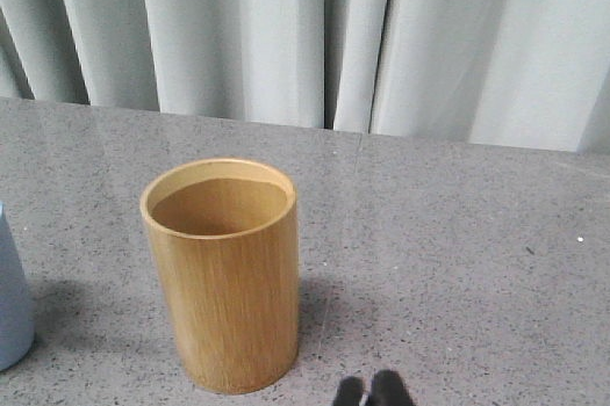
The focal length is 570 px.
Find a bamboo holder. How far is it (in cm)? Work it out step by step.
Position in the image: (221, 216)
Edges: (216, 159), (225, 392)
Apparent size = sqrt((225 - 216)^2 + (392 - 159)^2) = 233 px
Physical size: about 14.4 cm
Depth = focal length * physical size / apparent size = 570 * 14.4 / 233 = 35.2 cm
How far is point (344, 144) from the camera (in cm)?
62.8
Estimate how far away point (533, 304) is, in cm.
45.0
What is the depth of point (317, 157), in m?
0.603
